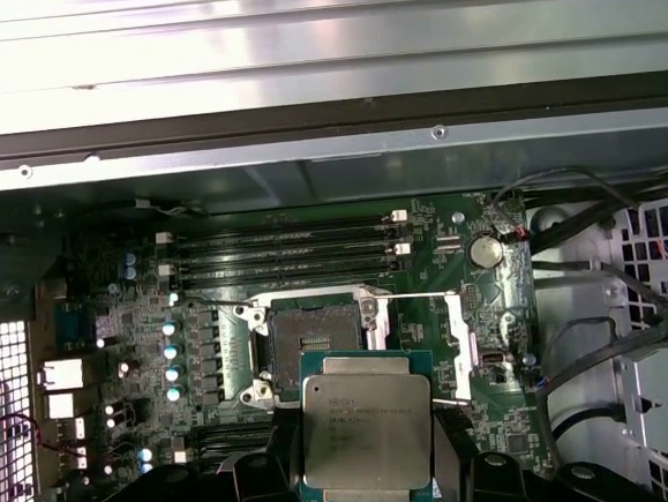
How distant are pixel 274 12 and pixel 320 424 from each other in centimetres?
29.4

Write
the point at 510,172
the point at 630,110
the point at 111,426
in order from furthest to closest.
the point at 111,426 > the point at 510,172 > the point at 630,110

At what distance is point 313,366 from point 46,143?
0.117 meters

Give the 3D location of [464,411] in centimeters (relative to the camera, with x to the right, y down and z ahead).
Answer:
(8.2, 10.1, 28.6)

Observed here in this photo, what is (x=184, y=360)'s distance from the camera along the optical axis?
0.968 ft

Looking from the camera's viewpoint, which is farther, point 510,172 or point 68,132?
point 510,172

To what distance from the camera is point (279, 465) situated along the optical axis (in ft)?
0.340

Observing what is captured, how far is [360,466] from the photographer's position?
0.491 feet

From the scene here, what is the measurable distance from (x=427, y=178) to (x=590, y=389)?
0.610ft

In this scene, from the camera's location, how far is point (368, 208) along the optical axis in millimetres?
295

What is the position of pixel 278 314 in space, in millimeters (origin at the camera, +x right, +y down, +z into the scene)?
(-35, 41, 293)

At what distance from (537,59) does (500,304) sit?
0.175m

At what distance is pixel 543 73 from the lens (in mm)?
315

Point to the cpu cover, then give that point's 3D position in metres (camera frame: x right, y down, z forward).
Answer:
[423,341], at (0.058, 0.058, 0.291)

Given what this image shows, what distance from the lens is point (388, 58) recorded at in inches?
12.69

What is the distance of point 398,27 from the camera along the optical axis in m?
0.324

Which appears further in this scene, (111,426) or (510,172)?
(111,426)

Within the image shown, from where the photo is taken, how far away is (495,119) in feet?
0.485
